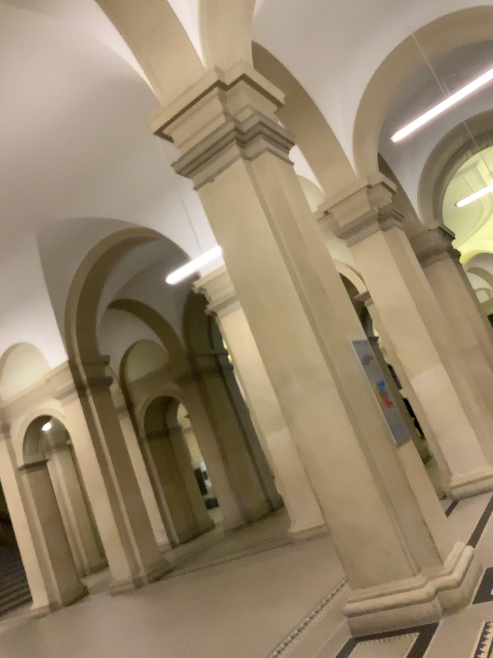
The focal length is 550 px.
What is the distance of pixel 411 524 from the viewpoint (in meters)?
4.20

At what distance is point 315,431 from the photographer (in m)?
4.43

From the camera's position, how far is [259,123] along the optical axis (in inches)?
196

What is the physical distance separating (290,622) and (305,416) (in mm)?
1904

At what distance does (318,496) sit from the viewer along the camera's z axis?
14.6 feet

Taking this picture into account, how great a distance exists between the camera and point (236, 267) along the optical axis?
487 cm

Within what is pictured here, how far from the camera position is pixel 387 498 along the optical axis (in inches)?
166

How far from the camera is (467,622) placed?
12.0ft

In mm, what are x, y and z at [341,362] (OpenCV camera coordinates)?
(782, 328, 4484)

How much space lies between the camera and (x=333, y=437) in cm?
436

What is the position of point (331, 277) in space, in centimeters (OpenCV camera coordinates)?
(76, -39, 486)

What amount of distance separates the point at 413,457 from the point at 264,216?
7.82 ft

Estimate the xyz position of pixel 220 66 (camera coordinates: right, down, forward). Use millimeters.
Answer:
(-215, -2256, 4887)

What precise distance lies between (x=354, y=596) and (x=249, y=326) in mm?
2291

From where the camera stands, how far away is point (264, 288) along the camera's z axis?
472 centimetres
